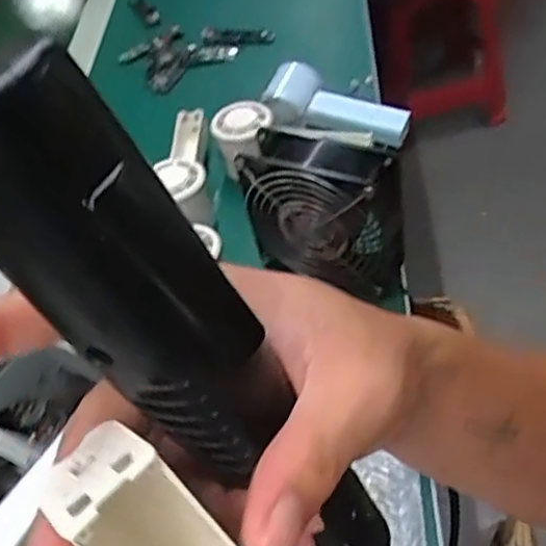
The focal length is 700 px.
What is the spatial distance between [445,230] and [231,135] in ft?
3.367

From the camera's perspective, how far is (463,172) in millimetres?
1505

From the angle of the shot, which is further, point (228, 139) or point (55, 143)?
point (228, 139)

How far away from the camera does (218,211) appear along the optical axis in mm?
692

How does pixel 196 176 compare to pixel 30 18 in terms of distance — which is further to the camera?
pixel 30 18

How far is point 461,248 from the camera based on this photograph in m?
1.577

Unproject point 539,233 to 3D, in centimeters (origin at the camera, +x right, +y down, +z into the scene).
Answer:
(56.6, -8.4, 146.5)

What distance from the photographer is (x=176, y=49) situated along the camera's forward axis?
0.875 metres

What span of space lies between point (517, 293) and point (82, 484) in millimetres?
1504

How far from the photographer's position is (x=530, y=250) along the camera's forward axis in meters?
1.502

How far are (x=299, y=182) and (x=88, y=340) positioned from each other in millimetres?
365

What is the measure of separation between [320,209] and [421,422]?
0.913 feet

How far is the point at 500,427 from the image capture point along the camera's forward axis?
0.280 m

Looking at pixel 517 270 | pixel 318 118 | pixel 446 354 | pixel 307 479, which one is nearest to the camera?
pixel 307 479

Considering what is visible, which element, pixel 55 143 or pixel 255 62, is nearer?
pixel 55 143

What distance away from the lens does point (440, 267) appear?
160.8cm

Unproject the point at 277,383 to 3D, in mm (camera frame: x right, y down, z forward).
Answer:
(1, 31, 198)

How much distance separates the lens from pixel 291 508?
0.162 meters

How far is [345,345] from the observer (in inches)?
7.86

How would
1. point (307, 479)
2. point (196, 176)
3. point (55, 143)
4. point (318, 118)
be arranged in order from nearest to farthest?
point (55, 143) < point (307, 479) < point (196, 176) < point (318, 118)

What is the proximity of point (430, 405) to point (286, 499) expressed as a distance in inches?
4.42

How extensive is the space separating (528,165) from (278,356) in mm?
1371

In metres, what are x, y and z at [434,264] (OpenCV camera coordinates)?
(0.374, -0.019, 1.612)
